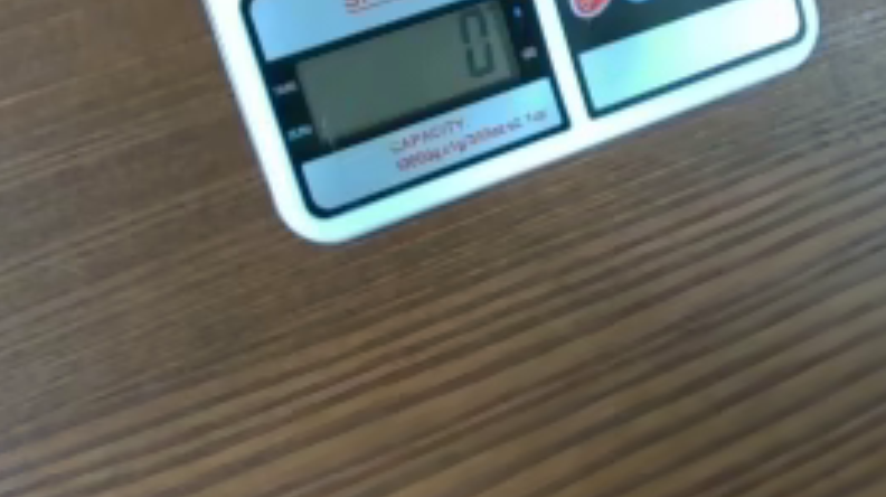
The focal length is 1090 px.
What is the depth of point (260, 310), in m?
0.260
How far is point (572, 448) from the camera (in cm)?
28.1
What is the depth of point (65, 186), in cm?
24.8
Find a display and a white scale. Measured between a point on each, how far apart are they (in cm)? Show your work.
Display: pixel (414, 72), depth ≈ 25.6 cm
White scale: pixel (488, 5), depth ≈ 26.2 cm
Difference across the image ≈ 2.4 cm
Depth difference = 26.2 - 25.6 = 0.6 cm
Straight-line distance = √(difference across the image² + depth difference²) = √(2.4² + 0.6²) = 2.5 cm
